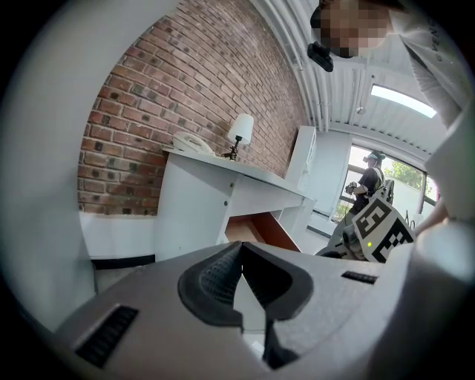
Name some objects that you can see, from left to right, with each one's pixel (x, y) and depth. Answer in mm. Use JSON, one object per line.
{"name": "white telephone", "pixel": [184, 141], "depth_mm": 421}
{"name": "white desk lamp", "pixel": [241, 130], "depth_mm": 639}
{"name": "open wooden drawer", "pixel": [263, 227], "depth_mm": 447}
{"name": "tall white cabinet", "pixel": [300, 165], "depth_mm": 1589}

